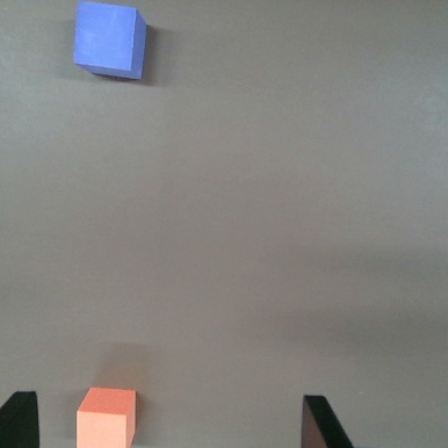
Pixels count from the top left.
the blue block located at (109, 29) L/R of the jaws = left
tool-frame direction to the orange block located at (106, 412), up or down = down
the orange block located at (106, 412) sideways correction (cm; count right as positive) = -10
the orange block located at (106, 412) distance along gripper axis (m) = 0.36
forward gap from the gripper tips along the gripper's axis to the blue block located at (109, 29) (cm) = 30
